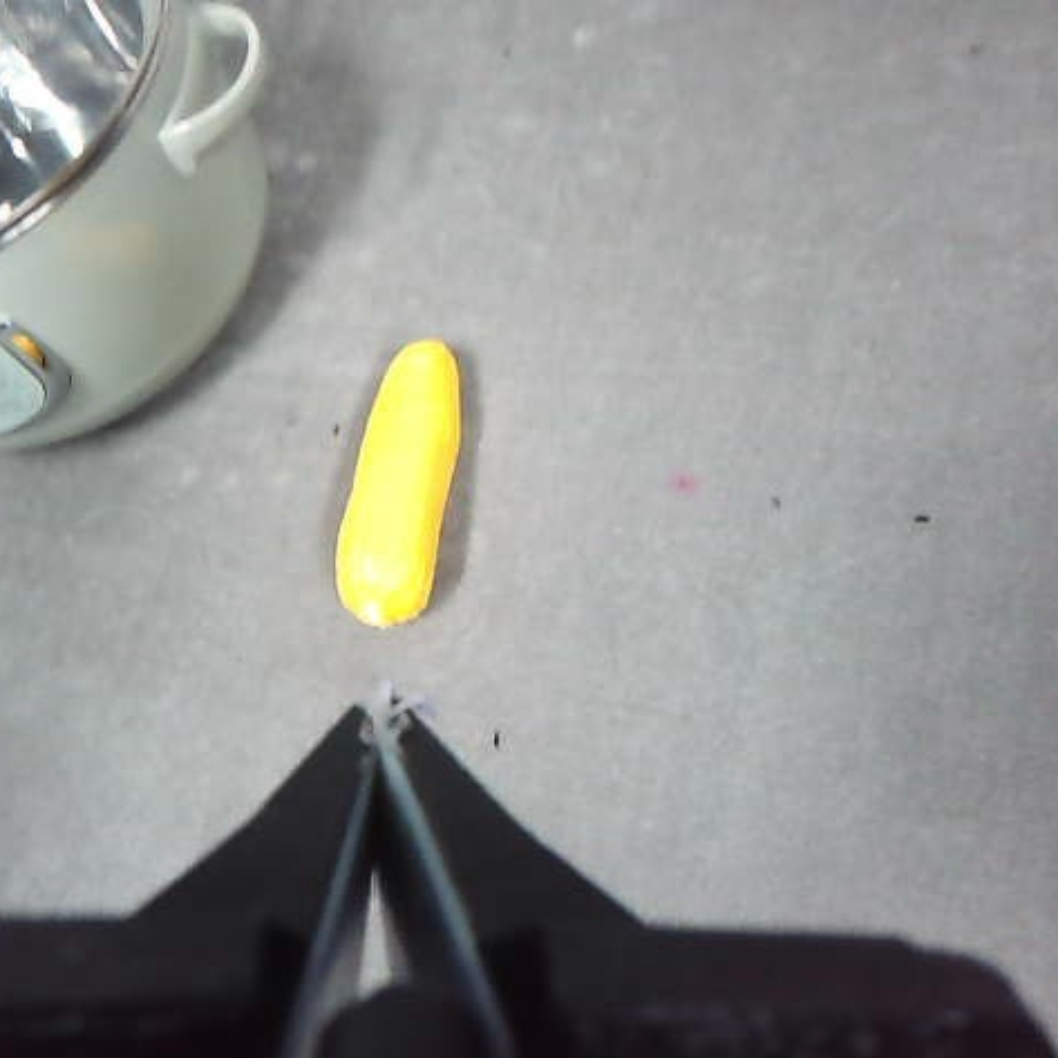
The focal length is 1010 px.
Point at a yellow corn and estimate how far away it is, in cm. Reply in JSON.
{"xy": [388, 537], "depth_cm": 40.8}
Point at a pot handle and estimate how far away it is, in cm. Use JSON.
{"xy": [184, 135], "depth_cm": 40.6}
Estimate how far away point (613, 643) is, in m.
0.40
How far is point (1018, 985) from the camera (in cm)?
32.7
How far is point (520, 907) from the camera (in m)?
0.08
